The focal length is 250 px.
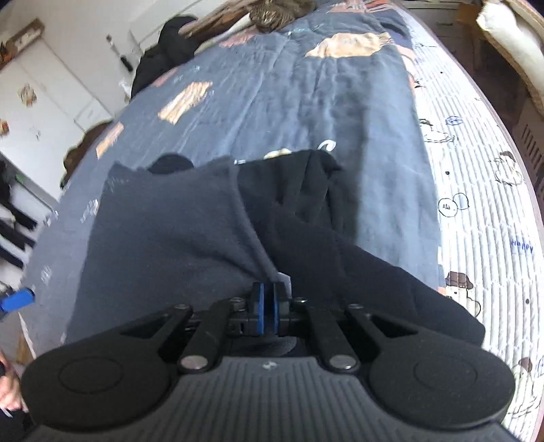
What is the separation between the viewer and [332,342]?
0.07 m

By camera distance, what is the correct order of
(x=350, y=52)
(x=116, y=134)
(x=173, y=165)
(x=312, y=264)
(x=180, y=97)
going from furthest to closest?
(x=116, y=134), (x=180, y=97), (x=350, y=52), (x=173, y=165), (x=312, y=264)

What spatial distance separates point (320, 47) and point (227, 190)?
532mm

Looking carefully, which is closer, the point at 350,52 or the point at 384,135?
the point at 384,135

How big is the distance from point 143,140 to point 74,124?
1.98 m

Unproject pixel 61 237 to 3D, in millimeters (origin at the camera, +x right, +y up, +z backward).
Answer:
(-726, -29, -663)

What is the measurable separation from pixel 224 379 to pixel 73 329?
0.24 m

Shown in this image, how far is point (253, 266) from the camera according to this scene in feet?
0.52

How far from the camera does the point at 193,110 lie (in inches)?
23.57

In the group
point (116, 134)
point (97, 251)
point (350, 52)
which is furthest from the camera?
point (116, 134)

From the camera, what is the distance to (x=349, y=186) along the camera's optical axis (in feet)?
0.75

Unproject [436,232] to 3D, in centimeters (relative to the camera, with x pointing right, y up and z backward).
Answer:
(14.8, -0.2, -18.9)

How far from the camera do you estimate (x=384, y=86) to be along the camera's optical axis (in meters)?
0.28

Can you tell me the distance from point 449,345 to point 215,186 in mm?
175

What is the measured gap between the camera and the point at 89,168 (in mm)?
872

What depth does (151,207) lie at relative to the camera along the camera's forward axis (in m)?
0.19

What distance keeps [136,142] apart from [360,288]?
2.615 feet

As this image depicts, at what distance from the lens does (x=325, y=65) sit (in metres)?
0.42

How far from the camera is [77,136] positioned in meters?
1.80

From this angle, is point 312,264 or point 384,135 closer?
point 312,264

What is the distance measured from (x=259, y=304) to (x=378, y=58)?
445 millimetres

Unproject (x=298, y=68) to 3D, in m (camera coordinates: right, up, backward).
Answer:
(0.061, 0.344, -0.461)

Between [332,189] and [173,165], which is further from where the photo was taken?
[173,165]
